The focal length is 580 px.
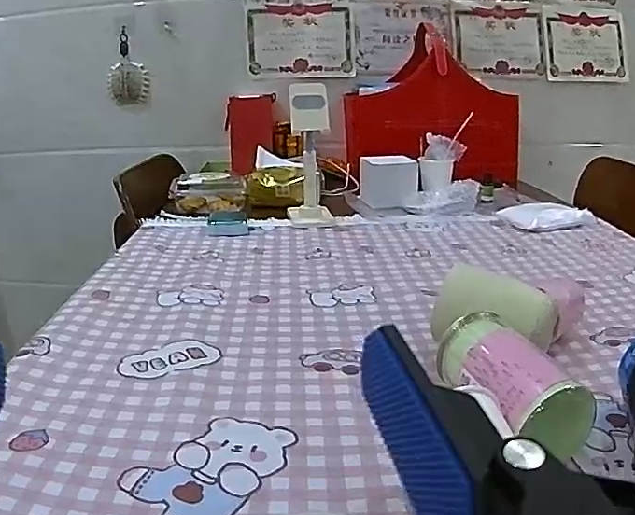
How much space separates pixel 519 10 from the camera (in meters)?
1.376

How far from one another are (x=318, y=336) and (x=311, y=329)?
0.016 meters

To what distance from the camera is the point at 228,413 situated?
0.428m

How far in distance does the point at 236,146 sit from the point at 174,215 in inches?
13.32

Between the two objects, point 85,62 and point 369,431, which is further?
point 85,62

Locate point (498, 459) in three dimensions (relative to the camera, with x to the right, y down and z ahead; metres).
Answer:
(0.029, 0.031, 0.083)

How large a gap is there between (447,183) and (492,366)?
2.435 feet

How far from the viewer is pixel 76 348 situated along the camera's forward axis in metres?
0.505

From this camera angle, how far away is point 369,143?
50.49 inches

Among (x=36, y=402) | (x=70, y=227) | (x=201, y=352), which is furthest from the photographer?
(x=70, y=227)

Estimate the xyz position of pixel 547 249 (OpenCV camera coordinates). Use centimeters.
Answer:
(34.8, -0.3, 81.8)

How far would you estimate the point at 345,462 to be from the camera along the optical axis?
14.74 inches

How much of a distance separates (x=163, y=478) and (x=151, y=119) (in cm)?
121.8

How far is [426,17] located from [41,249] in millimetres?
1230

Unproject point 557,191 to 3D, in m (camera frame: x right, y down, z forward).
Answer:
(0.687, -0.162, 1.522)

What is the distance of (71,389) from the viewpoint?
0.438m

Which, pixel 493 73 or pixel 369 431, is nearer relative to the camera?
pixel 369 431

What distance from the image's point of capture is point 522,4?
4.498ft

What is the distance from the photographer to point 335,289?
679mm

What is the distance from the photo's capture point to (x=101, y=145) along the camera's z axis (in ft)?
4.652

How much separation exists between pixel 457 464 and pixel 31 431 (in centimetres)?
37.9

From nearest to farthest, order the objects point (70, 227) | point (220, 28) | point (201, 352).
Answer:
point (201, 352) → point (220, 28) → point (70, 227)

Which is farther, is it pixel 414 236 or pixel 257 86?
pixel 257 86
